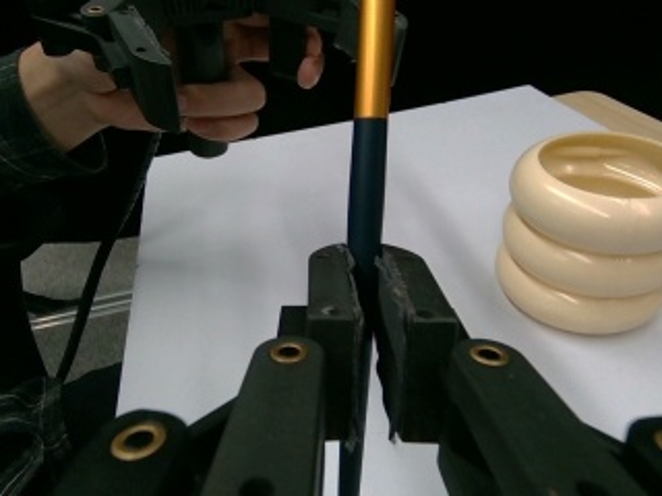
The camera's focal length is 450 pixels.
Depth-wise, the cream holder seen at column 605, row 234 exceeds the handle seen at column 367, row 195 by 157 millimeters.
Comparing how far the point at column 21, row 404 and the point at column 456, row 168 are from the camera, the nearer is the point at column 21, row 404.
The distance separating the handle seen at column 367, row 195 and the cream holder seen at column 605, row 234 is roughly 209 millimeters.
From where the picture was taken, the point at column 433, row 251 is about 363 millimeters away.
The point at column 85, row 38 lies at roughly 153 millimeters from the camera.
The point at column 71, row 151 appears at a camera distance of 289 millimeters.
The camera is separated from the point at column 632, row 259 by 248 millimeters.
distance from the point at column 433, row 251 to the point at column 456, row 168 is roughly 134 millimeters
